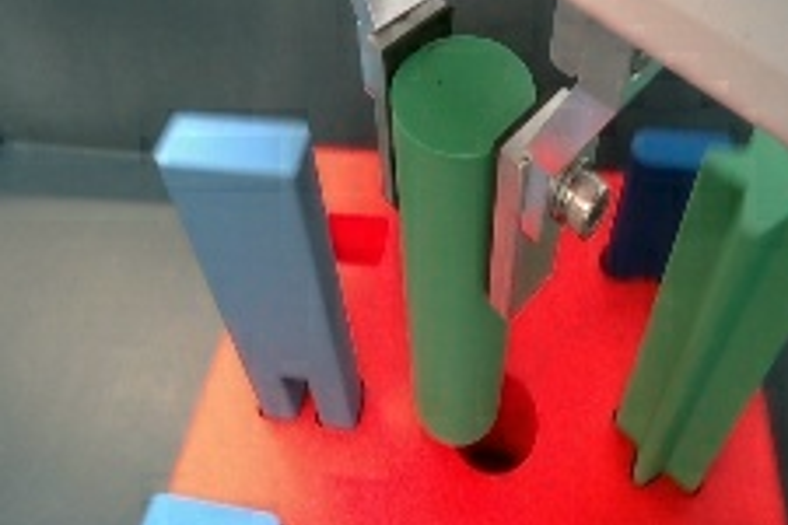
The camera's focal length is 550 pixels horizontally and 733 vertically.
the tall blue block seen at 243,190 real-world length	0.09 m.
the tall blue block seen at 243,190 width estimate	0.04 m.
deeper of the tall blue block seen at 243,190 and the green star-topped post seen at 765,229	The tall blue block.
